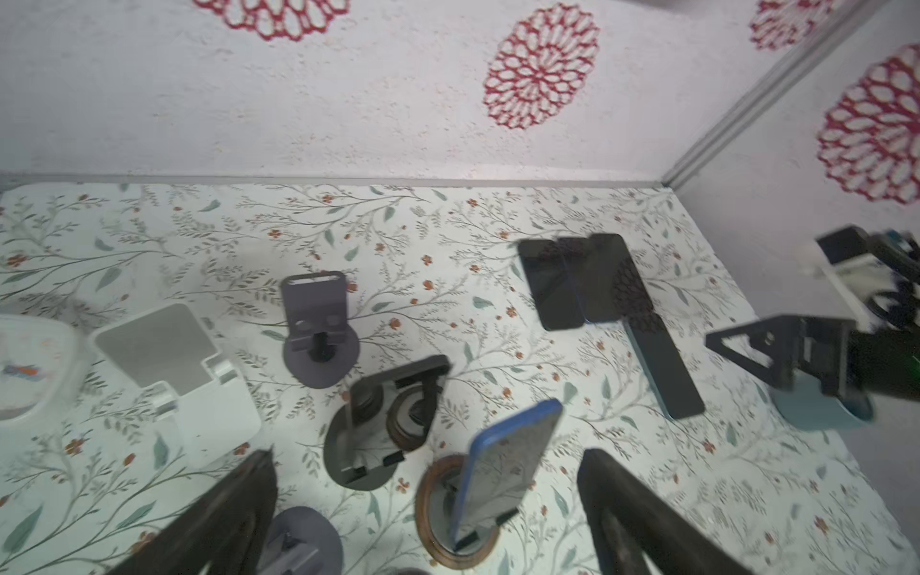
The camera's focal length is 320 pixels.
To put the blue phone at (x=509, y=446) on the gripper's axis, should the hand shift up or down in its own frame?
down
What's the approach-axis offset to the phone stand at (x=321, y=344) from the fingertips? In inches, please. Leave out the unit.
8.1
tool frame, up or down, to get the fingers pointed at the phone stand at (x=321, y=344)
down
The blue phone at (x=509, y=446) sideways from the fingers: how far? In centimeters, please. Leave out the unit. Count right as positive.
+4.3
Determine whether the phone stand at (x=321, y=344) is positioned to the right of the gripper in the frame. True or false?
False
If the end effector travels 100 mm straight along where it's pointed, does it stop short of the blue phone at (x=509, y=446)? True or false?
False
